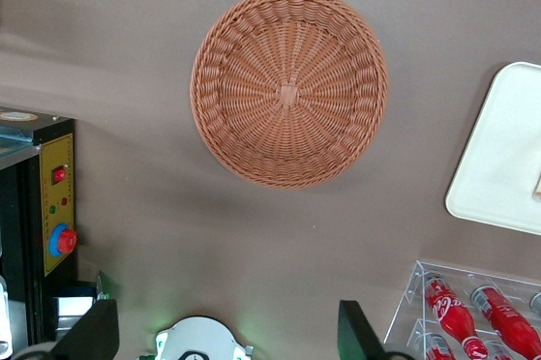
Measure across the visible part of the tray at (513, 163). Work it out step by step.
True size ≈ 27.0 cm
Edge pixels: (503, 226), (538, 66)
Size in the image = √((538 − 503)² + (226 − 66)²) = 164 px
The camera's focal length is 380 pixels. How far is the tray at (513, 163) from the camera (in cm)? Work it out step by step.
Distance = focal length × true size / size in the image = 380 × 27.0 / 164 = 62.6 cm
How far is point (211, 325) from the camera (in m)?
0.74
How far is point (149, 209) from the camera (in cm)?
69.7
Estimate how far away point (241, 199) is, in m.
0.68
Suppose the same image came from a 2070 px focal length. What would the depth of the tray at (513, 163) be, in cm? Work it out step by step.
Distance = focal length × true size / size in the image = 2070 × 27.0 / 164 = 340.8 cm
